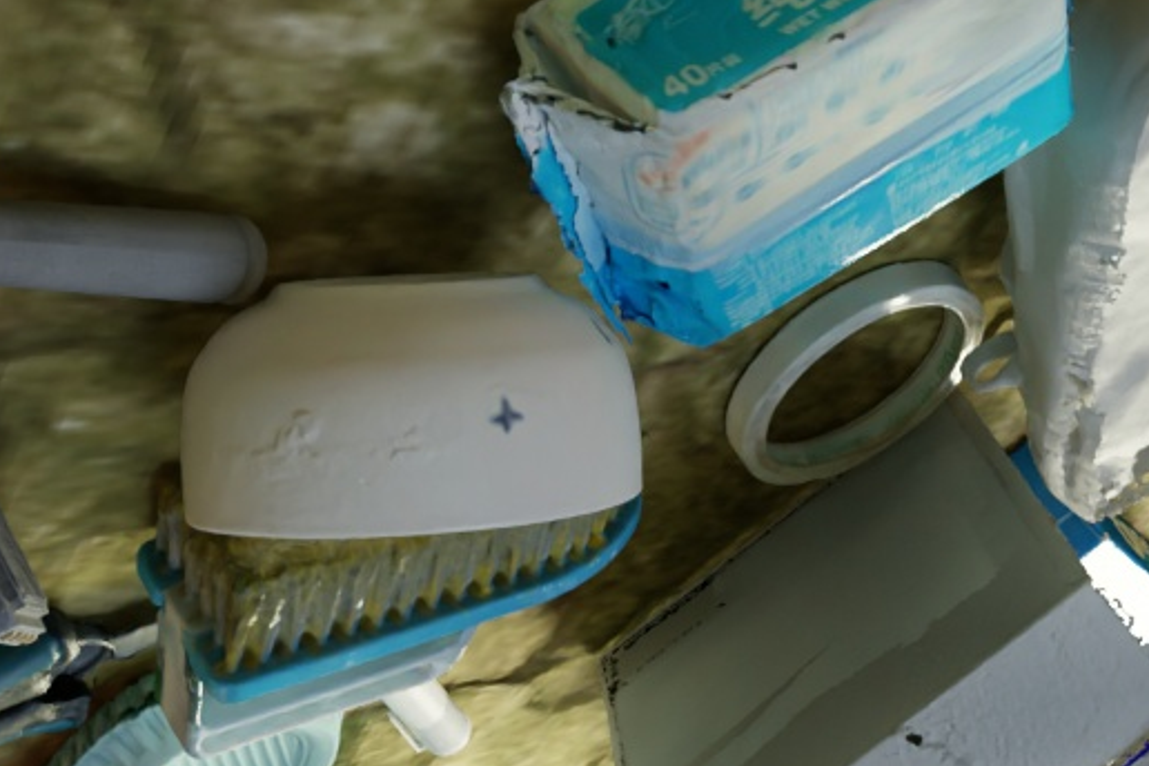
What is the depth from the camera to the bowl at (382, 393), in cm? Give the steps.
Edges: (182, 416), (637, 396)
True size across the view ≈ 10.5 cm
Size in the image = √((637 − 182)² + (416 − 396)²) = 455 px
Focal length ≈ 2040 px
Depth = focal length × true size ÷ size in the image = 2040 × 10.5 ÷ 455 = 47.1 cm
